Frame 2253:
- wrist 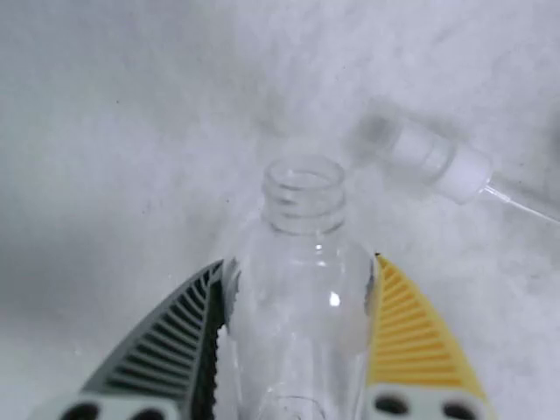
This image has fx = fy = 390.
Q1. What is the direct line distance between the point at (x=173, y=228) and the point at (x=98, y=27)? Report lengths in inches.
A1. 3 inches.

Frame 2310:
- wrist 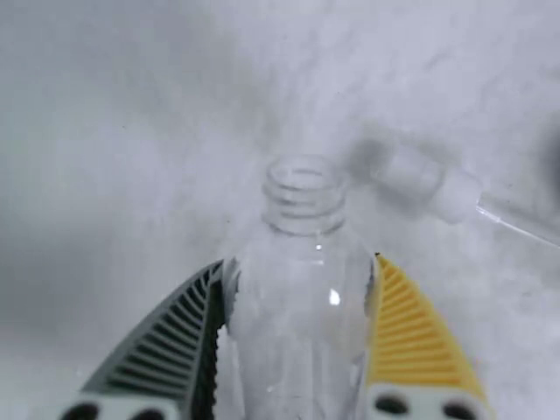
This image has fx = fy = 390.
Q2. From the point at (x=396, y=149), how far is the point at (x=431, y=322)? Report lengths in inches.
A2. 4 inches.

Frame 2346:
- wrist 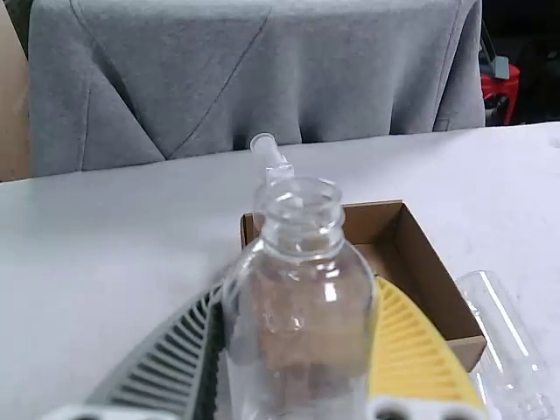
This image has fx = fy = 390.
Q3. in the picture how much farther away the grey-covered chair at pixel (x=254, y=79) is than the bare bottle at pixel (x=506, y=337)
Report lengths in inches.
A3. 6 inches.

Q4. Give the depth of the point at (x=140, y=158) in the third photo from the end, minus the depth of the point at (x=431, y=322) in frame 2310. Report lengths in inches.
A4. 3 inches.

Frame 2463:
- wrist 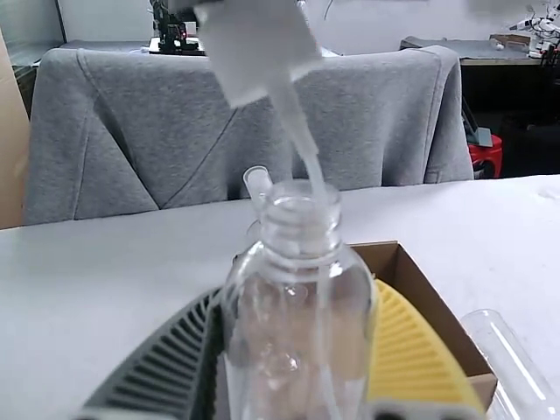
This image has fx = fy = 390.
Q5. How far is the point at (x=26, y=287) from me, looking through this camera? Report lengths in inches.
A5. 15 inches.

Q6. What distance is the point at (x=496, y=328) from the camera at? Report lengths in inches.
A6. 13 inches.

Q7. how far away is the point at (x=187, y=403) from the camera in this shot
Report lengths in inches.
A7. 3 inches.

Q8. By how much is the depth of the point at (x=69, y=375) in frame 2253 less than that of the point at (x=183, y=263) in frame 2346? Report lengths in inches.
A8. 7 inches.

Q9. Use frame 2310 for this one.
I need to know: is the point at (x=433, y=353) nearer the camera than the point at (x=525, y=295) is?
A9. Yes.

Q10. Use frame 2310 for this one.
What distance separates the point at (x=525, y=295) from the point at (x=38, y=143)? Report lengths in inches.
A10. 9 inches.

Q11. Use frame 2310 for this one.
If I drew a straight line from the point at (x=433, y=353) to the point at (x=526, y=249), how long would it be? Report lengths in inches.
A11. 5 inches.

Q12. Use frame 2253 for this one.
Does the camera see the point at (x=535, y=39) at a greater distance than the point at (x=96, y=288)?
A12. No.

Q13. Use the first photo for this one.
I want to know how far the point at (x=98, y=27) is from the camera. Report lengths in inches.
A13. 6 inches.

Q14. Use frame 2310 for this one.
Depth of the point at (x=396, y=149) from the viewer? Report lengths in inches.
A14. 7 inches.

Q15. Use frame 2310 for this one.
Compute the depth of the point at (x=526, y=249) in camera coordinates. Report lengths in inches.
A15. 7 inches.

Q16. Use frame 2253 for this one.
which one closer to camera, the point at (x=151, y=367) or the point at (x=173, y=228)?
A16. The point at (x=151, y=367).

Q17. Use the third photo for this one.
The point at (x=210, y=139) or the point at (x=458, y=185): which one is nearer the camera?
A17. The point at (x=458, y=185).

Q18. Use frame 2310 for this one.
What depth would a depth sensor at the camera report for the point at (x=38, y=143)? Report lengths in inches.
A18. 7 inches.

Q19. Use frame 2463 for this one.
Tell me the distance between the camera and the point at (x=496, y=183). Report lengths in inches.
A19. 22 inches.

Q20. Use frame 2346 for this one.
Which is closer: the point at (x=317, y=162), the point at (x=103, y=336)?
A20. The point at (x=103, y=336).

